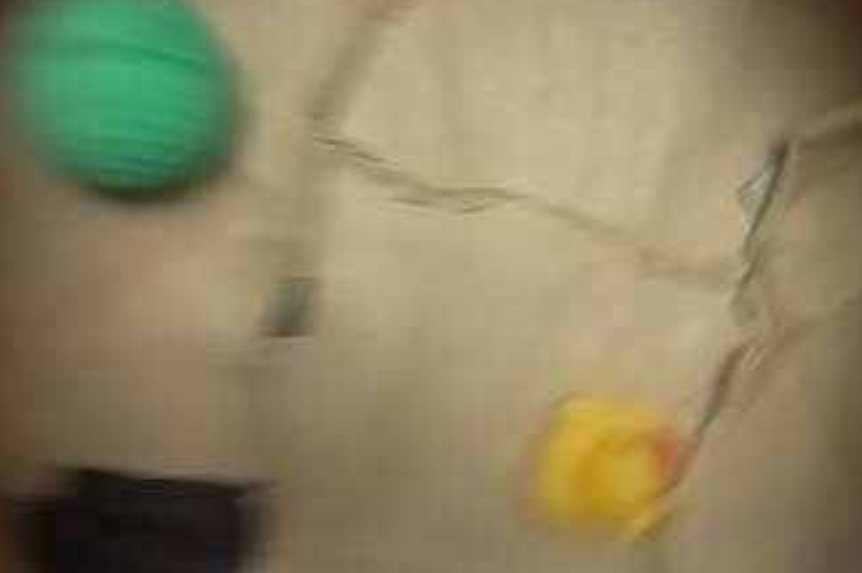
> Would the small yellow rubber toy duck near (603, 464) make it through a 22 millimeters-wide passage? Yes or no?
No
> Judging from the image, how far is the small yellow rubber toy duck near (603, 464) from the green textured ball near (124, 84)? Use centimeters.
13.3 centimeters
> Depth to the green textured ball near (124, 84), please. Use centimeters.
15.8 centimeters
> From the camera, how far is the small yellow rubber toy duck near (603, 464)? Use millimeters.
219 millimeters
